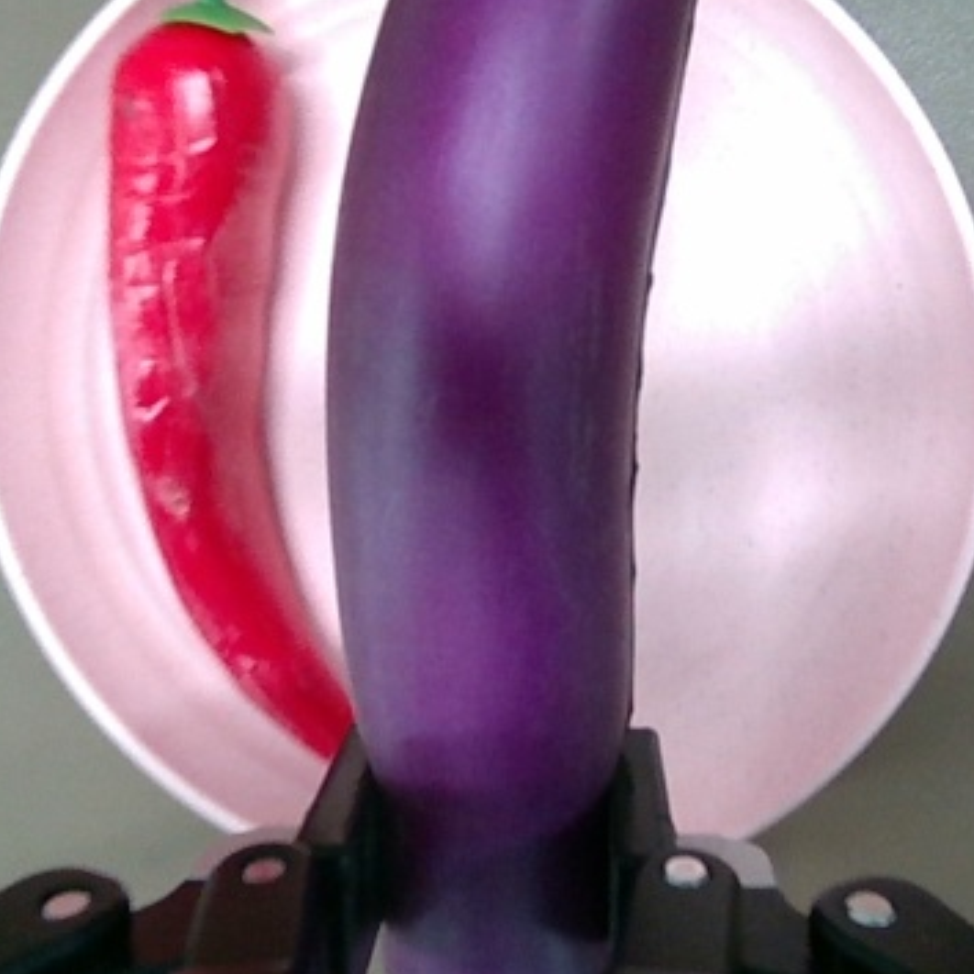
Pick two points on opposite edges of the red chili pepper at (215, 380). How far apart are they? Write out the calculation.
Physical size ≈ 12.9 cm
Edges: (173, 10), (251, 696)
Size in pixels = √((251 − 173)² + (696 − 10)²) = 690 px
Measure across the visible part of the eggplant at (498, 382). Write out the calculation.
Physical size ≈ 3.2 cm
Edges: (329, 366), (635, 395)
Size in pixels = √((635 − 329)² + (395 − 366)²) = 307 px
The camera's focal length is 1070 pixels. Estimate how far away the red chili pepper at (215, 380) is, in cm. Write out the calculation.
Depth = focal length × physical size / size in pixels = 1070 × 12.9 / 690 = 20.0 cm
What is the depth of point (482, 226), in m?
0.10
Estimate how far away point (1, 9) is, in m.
0.23
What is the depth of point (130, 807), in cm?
23.9
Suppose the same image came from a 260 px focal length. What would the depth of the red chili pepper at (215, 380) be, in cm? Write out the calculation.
Depth = focal length × physical size / size in pixels = 260 × 12.9 / 690 = 4.9 cm
